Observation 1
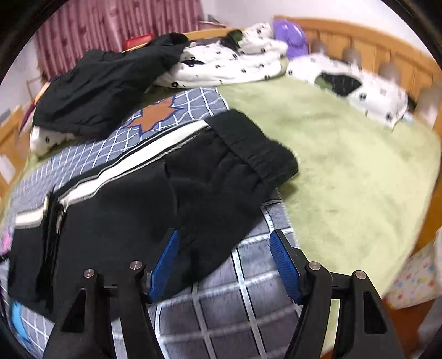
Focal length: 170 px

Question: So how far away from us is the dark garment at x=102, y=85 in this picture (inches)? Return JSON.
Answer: {"answer_in": 12.8}

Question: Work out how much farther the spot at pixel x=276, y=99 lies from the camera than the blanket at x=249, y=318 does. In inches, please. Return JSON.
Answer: {"answer_in": 11.7}

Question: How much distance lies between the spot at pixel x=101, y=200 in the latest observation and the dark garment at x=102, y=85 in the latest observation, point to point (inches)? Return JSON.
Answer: {"answer_in": 14.8}

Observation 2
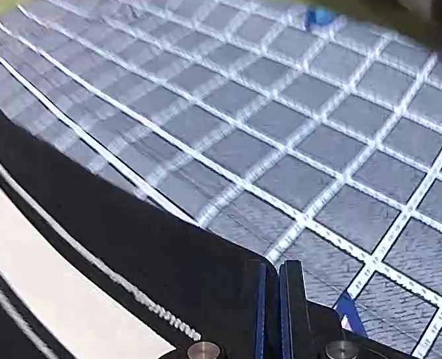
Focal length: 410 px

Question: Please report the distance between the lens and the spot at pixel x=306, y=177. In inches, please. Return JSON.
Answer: {"answer_in": 8.4}

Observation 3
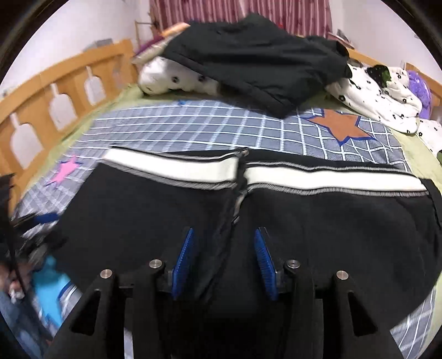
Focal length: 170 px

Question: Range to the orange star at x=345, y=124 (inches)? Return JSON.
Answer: {"answer_in": 12.6}

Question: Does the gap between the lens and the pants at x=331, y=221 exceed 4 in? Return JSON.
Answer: {"answer": true}

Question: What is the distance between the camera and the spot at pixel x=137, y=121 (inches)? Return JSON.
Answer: {"answer_in": 17.1}

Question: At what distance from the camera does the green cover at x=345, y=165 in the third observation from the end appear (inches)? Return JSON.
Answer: {"answer_in": 8.5}

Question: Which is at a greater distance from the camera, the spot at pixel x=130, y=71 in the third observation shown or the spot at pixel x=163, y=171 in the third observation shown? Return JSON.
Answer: {"answer": "spot at pixel x=130, y=71 in the third observation shown"}

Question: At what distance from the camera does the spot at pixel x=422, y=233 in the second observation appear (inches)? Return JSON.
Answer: {"answer_in": 7.1}

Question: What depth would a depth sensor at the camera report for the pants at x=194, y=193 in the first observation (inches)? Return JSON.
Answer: {"answer_in": 6.6}

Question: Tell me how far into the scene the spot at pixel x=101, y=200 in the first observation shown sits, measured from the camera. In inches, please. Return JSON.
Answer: {"answer_in": 7.6}

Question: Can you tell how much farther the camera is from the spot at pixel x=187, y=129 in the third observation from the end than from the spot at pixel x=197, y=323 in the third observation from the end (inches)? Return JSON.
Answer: {"answer_in": 4.9}

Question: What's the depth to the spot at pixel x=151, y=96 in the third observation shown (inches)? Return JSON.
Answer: {"answer_in": 24.9}

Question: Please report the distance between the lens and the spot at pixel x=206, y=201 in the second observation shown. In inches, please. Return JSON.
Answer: {"answer_in": 8.2}

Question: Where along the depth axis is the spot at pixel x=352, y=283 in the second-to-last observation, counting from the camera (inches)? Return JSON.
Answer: {"answer_in": 6.6}

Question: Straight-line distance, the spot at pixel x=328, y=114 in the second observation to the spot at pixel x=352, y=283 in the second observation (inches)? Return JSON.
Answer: {"answer_in": 4.6}

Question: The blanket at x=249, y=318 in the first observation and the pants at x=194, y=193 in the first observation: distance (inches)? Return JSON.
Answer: {"answer_in": 5.0}

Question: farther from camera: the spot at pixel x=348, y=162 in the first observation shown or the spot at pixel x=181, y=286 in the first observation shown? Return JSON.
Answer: {"answer": "spot at pixel x=348, y=162 in the first observation shown"}

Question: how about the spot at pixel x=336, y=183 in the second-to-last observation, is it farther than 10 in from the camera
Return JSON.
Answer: {"answer": false}

